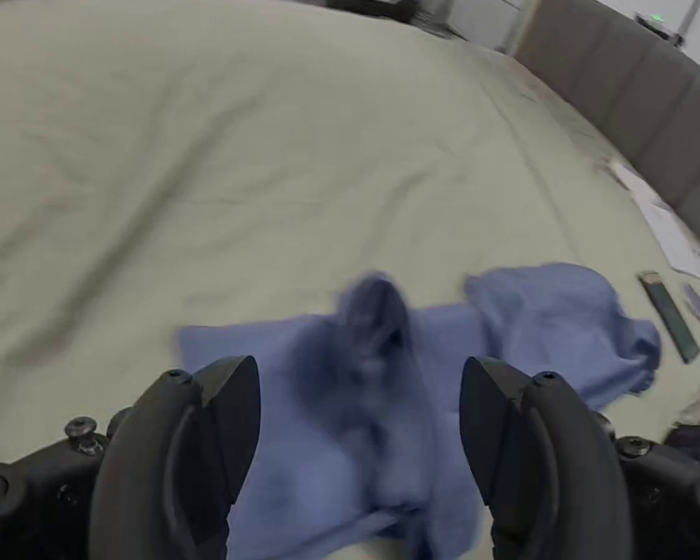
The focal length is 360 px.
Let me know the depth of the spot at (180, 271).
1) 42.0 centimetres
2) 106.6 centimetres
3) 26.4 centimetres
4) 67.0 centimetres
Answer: 3) 26.4 centimetres
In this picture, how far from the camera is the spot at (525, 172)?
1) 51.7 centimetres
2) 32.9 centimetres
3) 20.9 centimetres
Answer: 1) 51.7 centimetres
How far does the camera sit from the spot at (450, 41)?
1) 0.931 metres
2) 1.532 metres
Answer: 1) 0.931 metres
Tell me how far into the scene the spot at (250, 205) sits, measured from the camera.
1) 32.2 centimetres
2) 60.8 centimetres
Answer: 1) 32.2 centimetres
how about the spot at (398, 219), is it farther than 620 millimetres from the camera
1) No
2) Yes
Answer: 1) No
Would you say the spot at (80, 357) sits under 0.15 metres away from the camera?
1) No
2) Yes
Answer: 1) No
